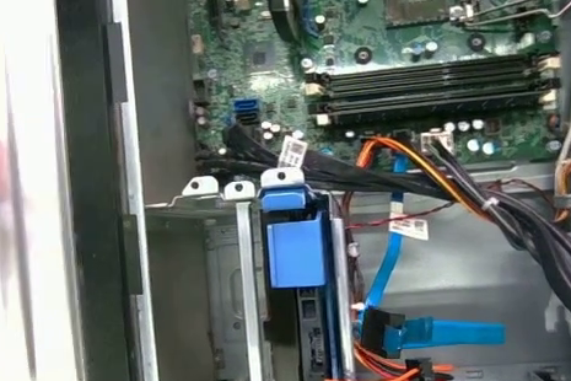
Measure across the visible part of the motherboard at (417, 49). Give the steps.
Actual span: about 24.4 cm
Opposite edges: (193, 49), (555, 49)
Span in the image = 555 - 193 = 362 px
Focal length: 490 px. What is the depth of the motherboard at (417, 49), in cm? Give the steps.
Depth = focal length * actual span / span in the image = 490 * 24.4 / 362 = 33.0 cm
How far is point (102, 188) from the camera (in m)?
0.188
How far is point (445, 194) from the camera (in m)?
0.278
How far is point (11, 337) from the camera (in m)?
0.385
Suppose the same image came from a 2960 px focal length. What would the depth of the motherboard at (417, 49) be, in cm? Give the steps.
Depth = focal length * actual span / span in the image = 2960 * 24.4 / 362 = 199.5 cm
